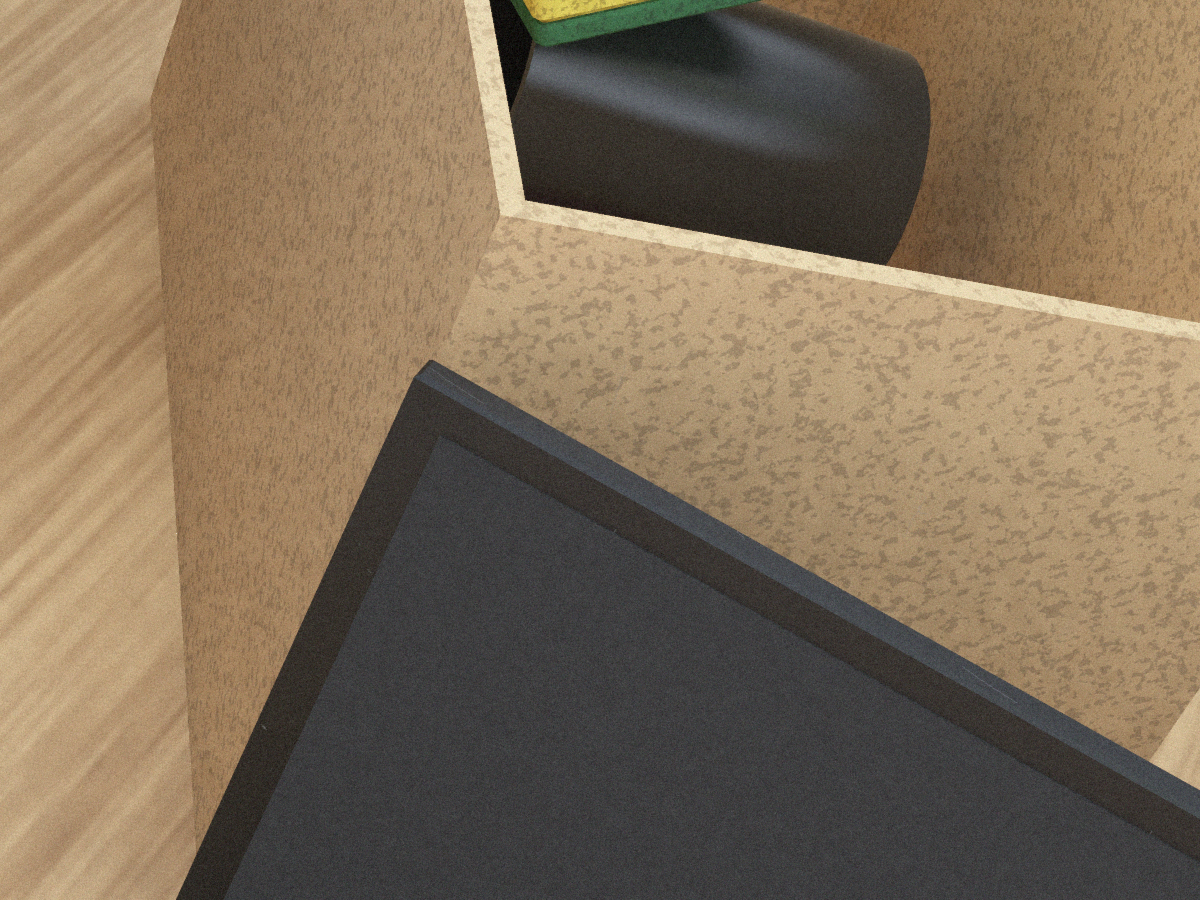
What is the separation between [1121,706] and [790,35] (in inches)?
7.88

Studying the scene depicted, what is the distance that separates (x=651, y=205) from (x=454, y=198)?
7.20 inches

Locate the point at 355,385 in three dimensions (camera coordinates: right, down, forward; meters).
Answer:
(-0.052, -0.014, 0.698)

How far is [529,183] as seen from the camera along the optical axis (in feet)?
2.680

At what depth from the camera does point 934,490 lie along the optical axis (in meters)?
0.687

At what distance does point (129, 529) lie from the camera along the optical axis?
83.9 cm

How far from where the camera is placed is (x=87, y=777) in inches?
30.60

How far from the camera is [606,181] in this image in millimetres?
819

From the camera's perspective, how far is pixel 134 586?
82.6 cm

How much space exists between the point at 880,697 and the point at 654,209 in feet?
0.826

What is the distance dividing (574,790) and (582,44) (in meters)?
0.239

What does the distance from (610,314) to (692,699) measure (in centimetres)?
7.8

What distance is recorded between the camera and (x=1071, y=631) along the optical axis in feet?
2.380

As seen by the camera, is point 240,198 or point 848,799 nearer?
point 848,799

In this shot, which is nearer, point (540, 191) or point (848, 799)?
point (848, 799)

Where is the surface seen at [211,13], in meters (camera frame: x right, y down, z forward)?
(-0.106, -0.119, 0.901)

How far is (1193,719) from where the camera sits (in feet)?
3.045

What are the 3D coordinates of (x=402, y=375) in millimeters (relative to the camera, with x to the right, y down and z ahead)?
(-40, -15, 665)

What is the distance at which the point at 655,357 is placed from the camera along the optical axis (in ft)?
2.129

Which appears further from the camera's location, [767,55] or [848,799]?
[767,55]

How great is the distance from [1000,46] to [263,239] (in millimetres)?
213
